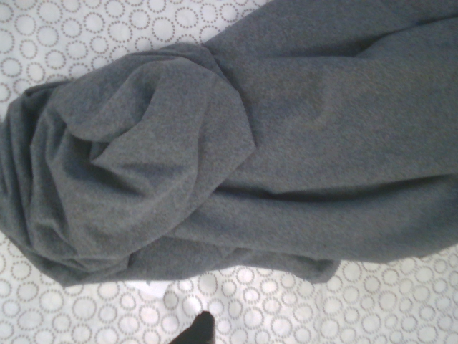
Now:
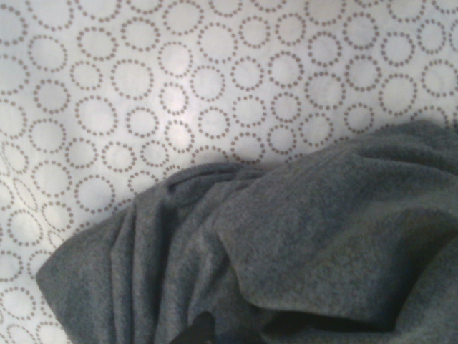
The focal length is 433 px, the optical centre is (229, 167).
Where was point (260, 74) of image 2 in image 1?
[78, 25]
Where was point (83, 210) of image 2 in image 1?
out of view
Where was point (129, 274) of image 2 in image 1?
[11, 150]
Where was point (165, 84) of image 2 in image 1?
[20, 40]
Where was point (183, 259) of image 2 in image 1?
[40, 131]
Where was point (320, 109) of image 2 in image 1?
[118, 41]
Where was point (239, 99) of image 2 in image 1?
[68, 42]
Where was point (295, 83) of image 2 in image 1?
[100, 28]
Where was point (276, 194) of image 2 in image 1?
[87, 82]
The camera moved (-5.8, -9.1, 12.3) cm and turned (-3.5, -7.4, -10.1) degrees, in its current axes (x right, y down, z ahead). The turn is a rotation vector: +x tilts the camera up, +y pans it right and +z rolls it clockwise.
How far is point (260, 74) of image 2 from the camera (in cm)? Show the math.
Match in image 1: (78, 25)
Lens distortion: small
Corrected for the turn = (78, 25) rotated by (3.5, 7.4, 10.1) degrees = (164, -19)
Disparity in x = 164 − 260 = -96 px
Pixels from centre = 164 − 229 = -65 px
Depth = (focal length × move right − pixels from centre × move ahead) / disparity = (433 × (-5.8) − (-65) × 12.3) / (-96) = (-2511.4 − (-799.5)) / (-96) = -1711.9 / (-96) = 17.8 cm
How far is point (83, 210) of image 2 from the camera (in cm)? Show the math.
Match in image 1: out of view, so can't triangulate
Depth by eye ≈ 19.9 cm
